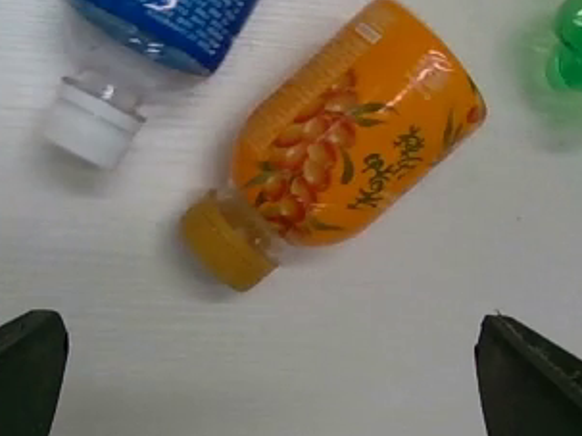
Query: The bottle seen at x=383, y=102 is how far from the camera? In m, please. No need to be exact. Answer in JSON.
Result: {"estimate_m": 0.26}
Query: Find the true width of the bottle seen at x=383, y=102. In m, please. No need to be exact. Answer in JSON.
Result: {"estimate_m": 0.06}
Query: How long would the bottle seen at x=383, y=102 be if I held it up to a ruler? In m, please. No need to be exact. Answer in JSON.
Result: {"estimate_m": 0.11}
